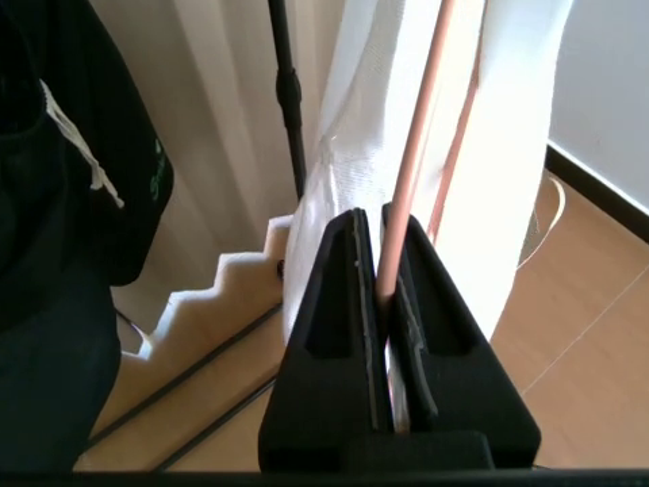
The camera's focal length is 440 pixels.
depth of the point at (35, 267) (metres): 0.38
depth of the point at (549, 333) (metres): 1.22
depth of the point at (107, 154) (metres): 0.53
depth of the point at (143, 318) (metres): 1.19
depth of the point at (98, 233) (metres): 0.52
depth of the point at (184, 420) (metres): 1.13
